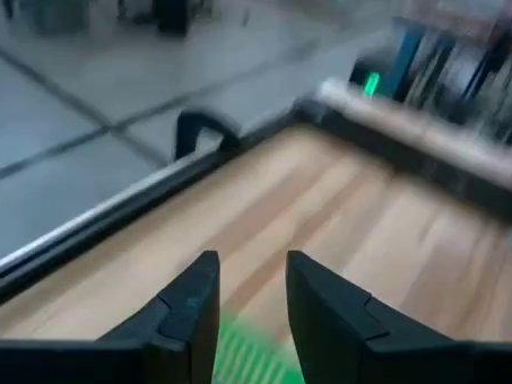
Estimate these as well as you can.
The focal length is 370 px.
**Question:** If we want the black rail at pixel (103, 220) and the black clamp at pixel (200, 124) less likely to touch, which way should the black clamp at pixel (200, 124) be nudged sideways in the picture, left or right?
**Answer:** right

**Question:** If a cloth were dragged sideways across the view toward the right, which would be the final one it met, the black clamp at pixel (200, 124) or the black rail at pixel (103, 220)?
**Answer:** the black clamp

